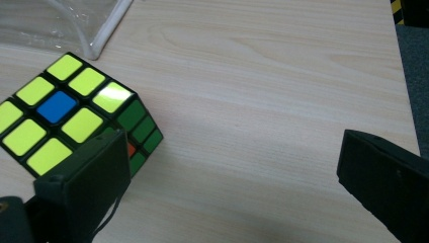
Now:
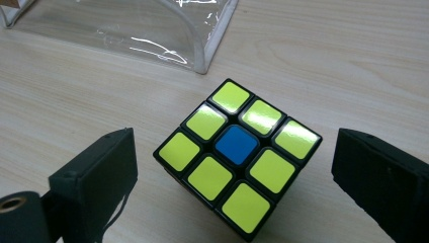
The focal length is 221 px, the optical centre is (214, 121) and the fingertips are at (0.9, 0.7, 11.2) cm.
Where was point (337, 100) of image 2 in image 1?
[213, 73]
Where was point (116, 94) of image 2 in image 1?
[4, 85]
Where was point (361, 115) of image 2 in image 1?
[232, 84]
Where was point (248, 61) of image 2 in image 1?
[138, 45]
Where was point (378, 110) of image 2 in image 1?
[248, 79]
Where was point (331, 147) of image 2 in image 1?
[198, 114]
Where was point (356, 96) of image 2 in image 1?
[231, 68]
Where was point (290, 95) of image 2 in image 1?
[172, 72]
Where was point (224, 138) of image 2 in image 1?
[48, 102]
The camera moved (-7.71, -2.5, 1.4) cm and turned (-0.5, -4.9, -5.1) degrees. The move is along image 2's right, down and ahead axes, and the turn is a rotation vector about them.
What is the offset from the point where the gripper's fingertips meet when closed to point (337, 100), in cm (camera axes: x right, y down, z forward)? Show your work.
In image 1: (213, 73)
Lens distortion: small
Without the rotation = (213, 73) rotated by (0.5, 4.9, 5.1) degrees = (236, 72)
Parallax in x = 236 - 337 = -101 px
Pixels from centre = 236 - 214 = 22 px
Depth = (focal length × move right - pixels from centre × move ahead) / parallax = (221 × (-7.71) - 22 × 1.4) / (-101) = (-1703.91 - 30.8) / (-101) = -1734.71 / (-101) = 17.2 cm
Right of the camera = (x - centre x) × depth / focal length = (337 - 214) × 17.2 / 221 = 9.6 cm
Down from the camera = (y - centre y) × depth / focal length = (100 - 121) × 17.2 / 221 = -1.6 cm
From the fingertips = (right, down, depth) - fingertips = (9.6, -1.6, 17.2) - (0.9, 0.7, 11.2) = (8.7, -2.3, 6.0) cm
Would the fingertips close on that exact spot? no
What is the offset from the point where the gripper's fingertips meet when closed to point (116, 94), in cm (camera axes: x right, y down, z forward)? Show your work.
In image 1: (4, 85)
Lens distortion: small
Without the rotation = (4, 85) rotated by (0.5, 4.9, 5.1) degrees = (41, 69)
Parallax in x = 41 - 116 = -75 px
Pixels from centre = 41 - 214 = -173 px
Depth = (focal length × move right - pixels from centre × move ahead) / parallax = (221 × (-7.71) - (-173) × 1.4) / (-75) = (-1703.91 - (-242.2)) / (-75) = -1461.71 / (-75) = 19.5 cm
Right of the camera = (x - centre x) × depth / focal length = (116 - 214) × 19.5 / 221 = -8.6 cm
Down from the camera = (y - centre y) × depth / focal length = (94 - 121) × 19.5 / 221 = -2.4 cm
From the fingertips = (right, down, depth) - fingertips = (-8.6, -2.4, 19.5) - (0.9, 0.7, 11.2) = (-9.5, -3.1, 8.3) cm
Would the fingertips close on that exact spot? no
